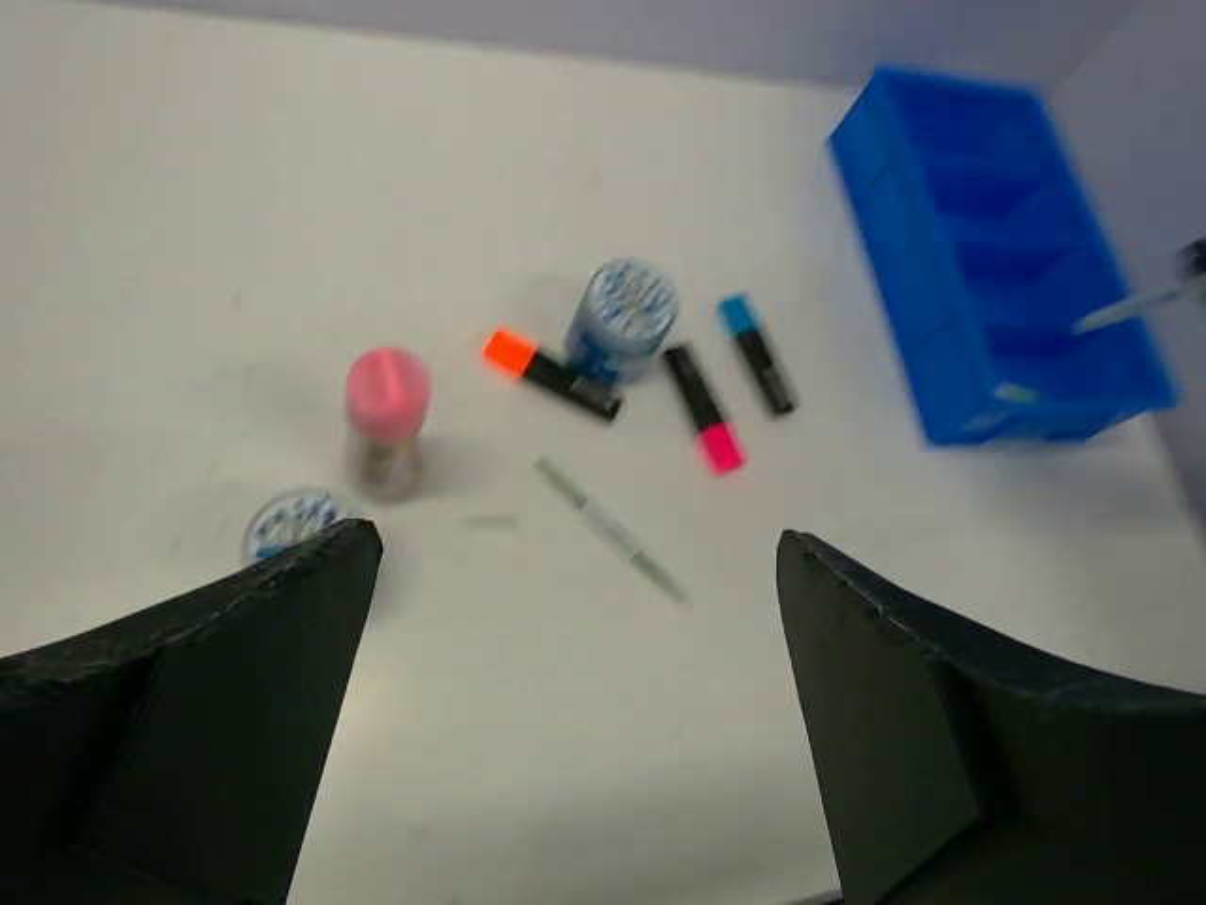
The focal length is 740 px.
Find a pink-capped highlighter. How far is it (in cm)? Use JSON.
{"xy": [700, 408], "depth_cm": 55.2}
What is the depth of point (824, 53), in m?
0.724
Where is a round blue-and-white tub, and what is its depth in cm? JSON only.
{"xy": [293, 521], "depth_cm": 38.7}
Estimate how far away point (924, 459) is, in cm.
61.1
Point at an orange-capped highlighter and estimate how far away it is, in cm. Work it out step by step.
Position in the image: (545, 372)
Edge pixels: (486, 341), (619, 408)
Span in the image = √((619 - 486)² + (408 - 341)²) = 149 px
True span ≈ 10.6 cm
Depth = focal length × true span / span in the image = 740 × 10.6 / 149 = 52.6 cm
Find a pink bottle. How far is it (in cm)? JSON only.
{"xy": [389, 419], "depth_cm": 36.6}
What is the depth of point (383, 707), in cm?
42.9
